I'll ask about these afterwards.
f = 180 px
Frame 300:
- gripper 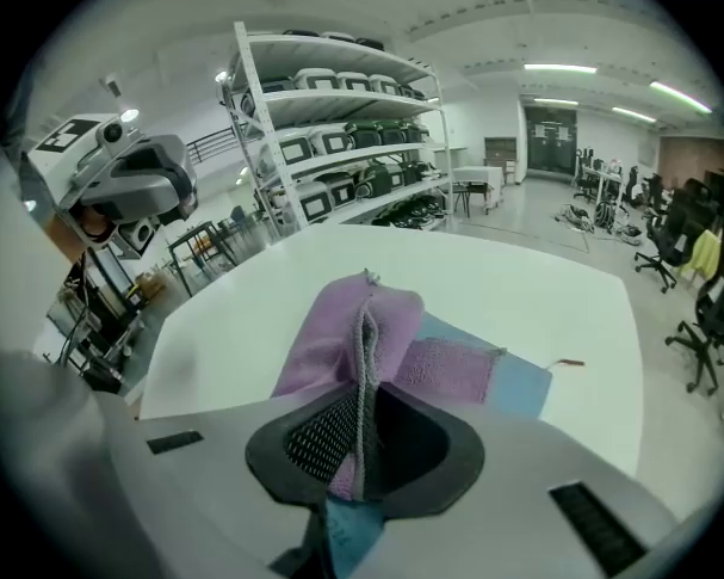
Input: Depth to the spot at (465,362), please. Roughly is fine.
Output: ~12 cm
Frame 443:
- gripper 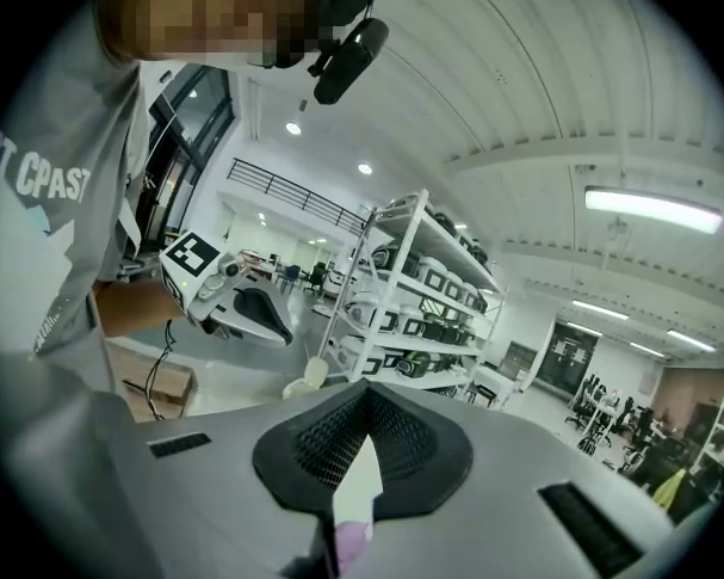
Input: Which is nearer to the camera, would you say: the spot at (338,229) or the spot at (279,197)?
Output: the spot at (279,197)
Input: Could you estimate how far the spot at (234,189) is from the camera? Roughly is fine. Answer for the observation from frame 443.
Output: ~513 cm
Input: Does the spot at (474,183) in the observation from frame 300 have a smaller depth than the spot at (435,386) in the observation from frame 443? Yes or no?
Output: no
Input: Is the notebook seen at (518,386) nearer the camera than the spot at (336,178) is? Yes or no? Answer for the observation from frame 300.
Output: yes
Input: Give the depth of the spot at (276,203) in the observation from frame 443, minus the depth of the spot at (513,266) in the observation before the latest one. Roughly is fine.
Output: 574 cm
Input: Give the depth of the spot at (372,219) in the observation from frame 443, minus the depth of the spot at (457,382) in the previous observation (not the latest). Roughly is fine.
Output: 140 cm
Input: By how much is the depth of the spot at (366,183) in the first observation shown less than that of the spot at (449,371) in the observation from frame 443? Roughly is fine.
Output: 79 cm
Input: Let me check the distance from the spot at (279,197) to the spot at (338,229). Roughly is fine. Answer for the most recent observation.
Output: ~256 cm
